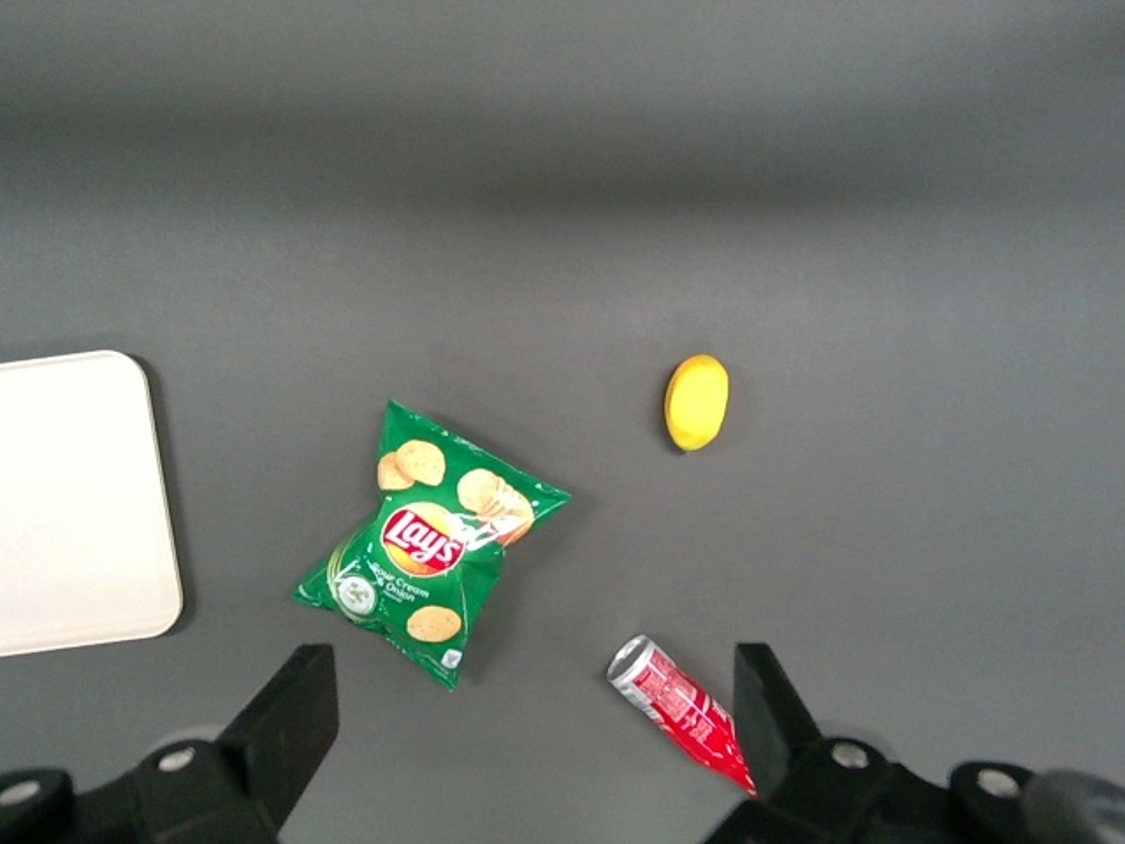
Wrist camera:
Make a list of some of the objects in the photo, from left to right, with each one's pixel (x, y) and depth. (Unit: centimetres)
1. green chip bag: [419, 575], 54.6 cm
2. red soda can: [640, 670], 57.5 cm
3. yellow lemon: [696, 396], 53.9 cm

